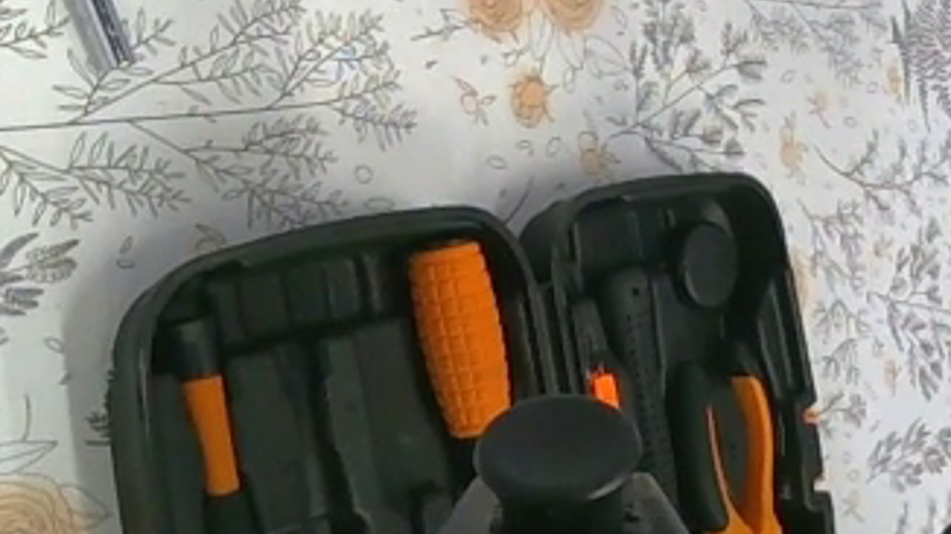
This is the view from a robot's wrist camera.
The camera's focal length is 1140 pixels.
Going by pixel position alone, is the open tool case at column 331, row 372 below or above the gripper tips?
above
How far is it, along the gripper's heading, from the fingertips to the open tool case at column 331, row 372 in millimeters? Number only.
129
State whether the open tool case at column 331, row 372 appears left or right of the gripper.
left
